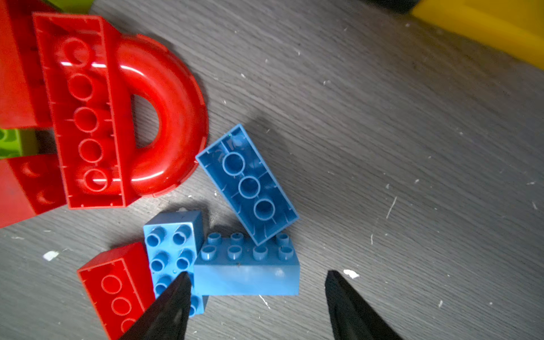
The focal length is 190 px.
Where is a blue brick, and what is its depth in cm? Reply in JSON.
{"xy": [237, 267], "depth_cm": 11.2}
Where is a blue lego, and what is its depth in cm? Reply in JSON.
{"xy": [231, 161], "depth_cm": 11.7}
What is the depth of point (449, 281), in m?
0.154
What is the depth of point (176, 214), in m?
0.134
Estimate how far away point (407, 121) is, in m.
0.131
